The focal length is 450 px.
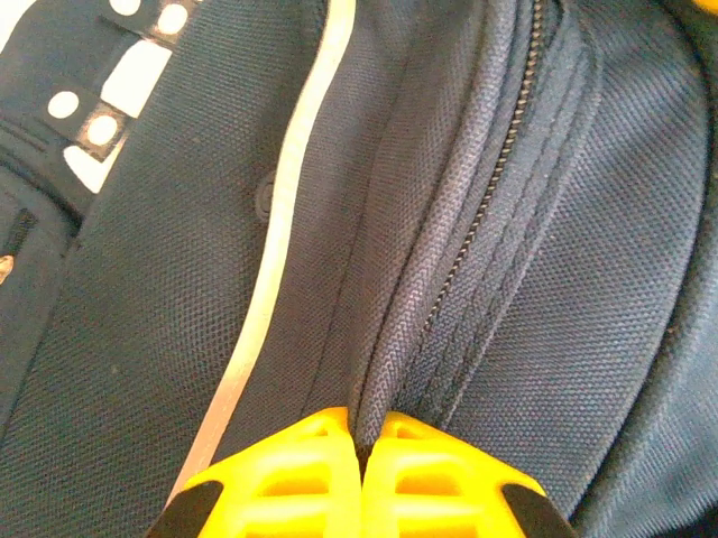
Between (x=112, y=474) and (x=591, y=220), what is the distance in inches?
5.93

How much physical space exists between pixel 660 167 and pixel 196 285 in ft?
0.40

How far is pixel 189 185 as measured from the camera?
5.78 inches

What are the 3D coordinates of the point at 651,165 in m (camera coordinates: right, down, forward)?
(0.059, -0.021, 0.088)

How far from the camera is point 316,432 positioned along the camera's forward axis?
82 millimetres

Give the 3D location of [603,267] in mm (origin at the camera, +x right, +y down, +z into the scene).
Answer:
(49, -1, 87)

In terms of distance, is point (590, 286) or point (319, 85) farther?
point (319, 85)

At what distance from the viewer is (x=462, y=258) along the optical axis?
3.33 inches

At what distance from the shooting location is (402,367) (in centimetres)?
8.2

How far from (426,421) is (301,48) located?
0.12 metres

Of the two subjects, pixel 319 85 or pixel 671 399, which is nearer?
pixel 671 399

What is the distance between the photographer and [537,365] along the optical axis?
87 mm

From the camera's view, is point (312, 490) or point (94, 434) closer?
point (312, 490)

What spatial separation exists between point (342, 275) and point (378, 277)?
0.090 feet

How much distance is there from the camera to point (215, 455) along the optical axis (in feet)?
0.41

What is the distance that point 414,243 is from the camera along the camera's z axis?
84 mm

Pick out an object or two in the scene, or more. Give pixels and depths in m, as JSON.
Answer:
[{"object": "closed zipper", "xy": [494, 181], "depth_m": 0.084}]

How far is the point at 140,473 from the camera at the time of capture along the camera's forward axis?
0.436 ft
